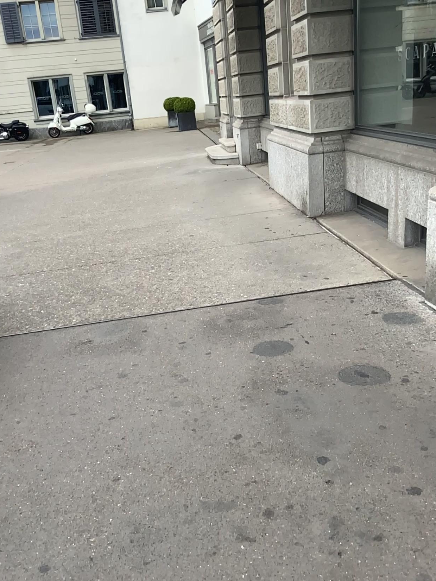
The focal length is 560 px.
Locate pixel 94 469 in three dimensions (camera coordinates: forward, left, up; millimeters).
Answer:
(1815, 400, -578)

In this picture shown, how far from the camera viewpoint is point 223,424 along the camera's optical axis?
2002mm

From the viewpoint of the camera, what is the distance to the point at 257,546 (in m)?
1.42

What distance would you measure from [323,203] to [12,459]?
146 inches

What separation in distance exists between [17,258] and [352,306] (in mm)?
3080

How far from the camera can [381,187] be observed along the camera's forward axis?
4.33 metres

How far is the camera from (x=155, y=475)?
5.75 ft

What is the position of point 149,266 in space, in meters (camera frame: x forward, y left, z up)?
(4.19, 0.51, 0.18)

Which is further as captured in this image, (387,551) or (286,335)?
(286,335)

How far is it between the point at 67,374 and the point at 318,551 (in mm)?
1538

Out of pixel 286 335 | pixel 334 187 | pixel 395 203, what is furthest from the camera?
pixel 334 187

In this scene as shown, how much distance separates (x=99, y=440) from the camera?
78.1 inches

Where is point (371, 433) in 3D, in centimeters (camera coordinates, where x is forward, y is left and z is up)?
(185, -50, -47)

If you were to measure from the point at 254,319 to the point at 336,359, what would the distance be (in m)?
0.67

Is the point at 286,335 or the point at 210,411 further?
the point at 286,335

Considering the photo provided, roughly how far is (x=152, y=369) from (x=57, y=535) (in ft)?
3.50

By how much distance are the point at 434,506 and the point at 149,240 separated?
379 cm

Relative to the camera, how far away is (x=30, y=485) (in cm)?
177

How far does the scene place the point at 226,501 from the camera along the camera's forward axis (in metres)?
1.60

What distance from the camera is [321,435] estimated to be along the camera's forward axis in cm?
187

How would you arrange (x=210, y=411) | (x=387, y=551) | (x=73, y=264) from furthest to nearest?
(x=73, y=264), (x=210, y=411), (x=387, y=551)

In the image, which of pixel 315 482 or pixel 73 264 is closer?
pixel 315 482

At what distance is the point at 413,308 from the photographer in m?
2.92
